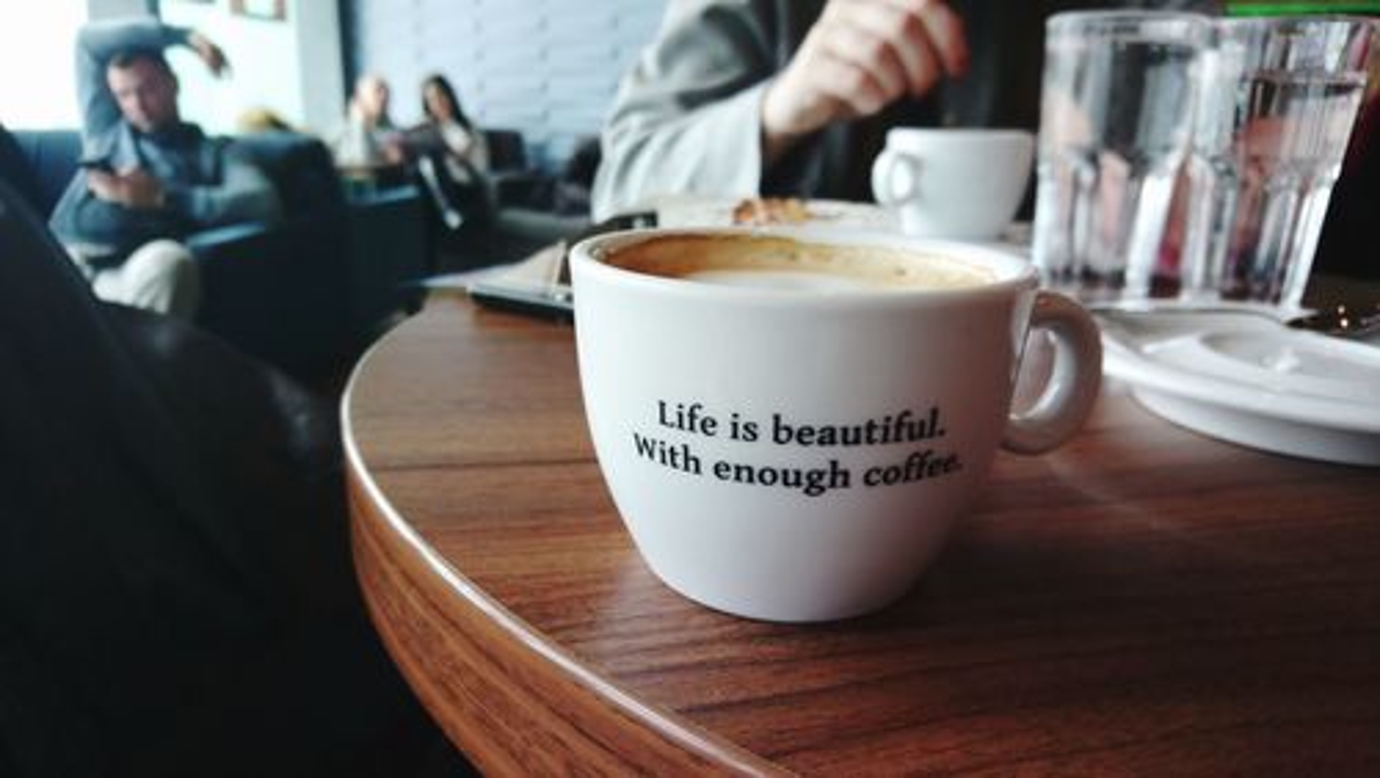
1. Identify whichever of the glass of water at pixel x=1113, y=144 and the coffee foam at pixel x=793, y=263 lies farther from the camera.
The more distant is the glass of water.
